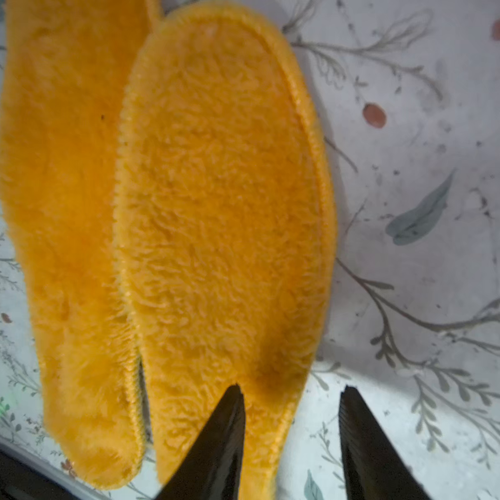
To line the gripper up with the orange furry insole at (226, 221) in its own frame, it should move 0.9 in to the left and 2.0 in up.
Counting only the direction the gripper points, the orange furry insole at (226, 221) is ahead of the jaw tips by 1.1 in.
